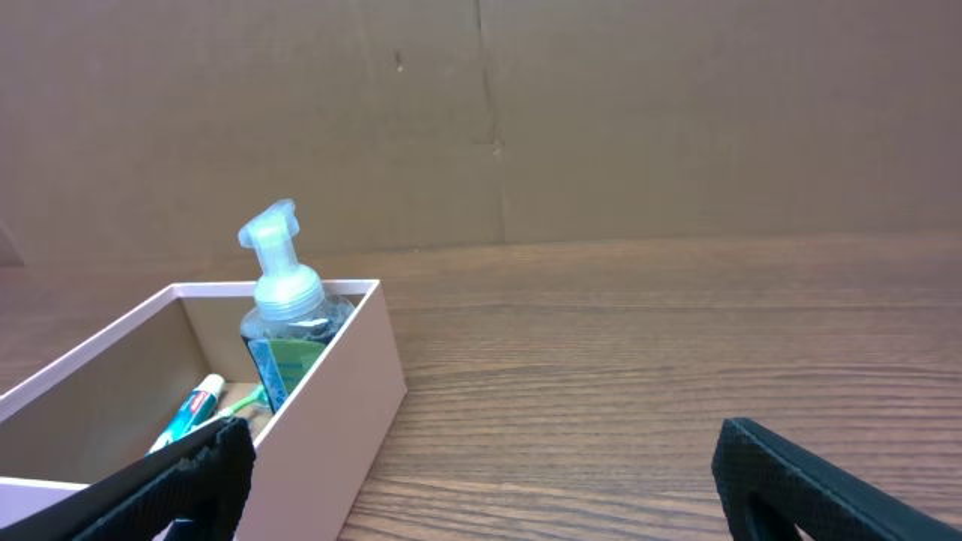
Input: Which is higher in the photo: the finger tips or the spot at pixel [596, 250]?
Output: the spot at pixel [596, 250]
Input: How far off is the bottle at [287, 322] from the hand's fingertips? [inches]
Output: 9.8
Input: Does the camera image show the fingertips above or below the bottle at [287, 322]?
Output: below
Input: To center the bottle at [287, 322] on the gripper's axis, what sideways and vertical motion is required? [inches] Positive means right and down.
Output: (-4.8, 3.6)
